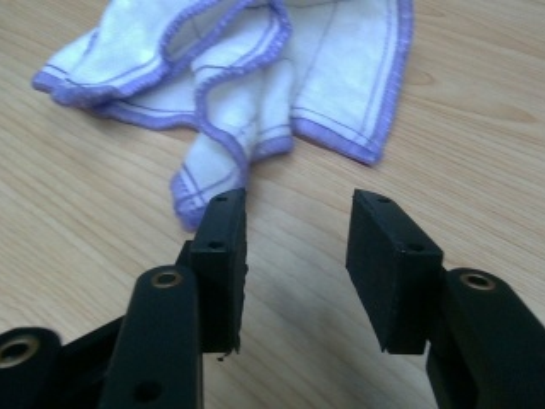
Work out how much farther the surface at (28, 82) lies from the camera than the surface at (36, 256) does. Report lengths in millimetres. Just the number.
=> 53
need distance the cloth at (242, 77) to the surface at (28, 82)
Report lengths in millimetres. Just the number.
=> 122
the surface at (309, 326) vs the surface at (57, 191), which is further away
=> surface at (57, 191)
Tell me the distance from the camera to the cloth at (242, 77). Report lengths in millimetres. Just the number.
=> 155
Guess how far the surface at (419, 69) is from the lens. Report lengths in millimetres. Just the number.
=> 200
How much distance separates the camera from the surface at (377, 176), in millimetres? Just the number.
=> 161
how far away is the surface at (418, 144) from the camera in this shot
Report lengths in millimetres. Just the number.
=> 171
